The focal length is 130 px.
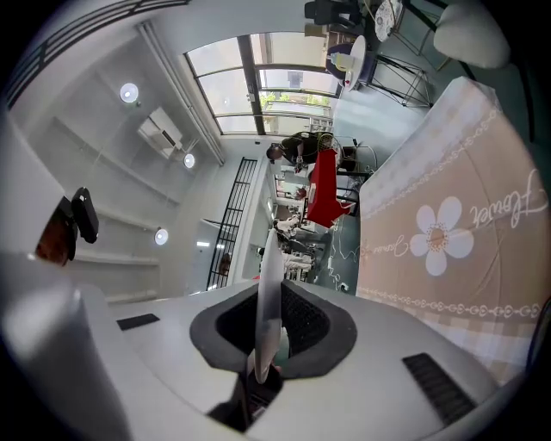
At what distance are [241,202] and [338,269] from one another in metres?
4.39

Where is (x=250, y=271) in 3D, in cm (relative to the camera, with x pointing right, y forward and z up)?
(-116.3, 536.5, -241.7)

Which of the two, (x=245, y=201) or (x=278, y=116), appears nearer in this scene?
(x=278, y=116)

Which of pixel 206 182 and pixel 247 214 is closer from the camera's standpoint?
pixel 247 214

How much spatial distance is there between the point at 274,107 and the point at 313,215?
413.2cm

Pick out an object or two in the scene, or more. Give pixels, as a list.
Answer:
- plate [269,259]

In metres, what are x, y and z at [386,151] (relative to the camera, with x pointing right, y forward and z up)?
(1.236, 1.124, 0.738)

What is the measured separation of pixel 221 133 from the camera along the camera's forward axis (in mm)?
4758

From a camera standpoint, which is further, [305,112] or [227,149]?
[227,149]

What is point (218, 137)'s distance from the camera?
469.1 centimetres

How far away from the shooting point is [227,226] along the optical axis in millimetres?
5157

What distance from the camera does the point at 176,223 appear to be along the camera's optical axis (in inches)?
197.76

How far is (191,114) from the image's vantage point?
3.21m

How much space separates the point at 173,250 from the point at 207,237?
5.524 feet

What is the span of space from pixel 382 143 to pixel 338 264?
77.22 inches

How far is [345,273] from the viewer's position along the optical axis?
1.76 meters

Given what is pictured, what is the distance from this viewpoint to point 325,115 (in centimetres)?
346.8

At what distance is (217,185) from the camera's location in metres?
5.55
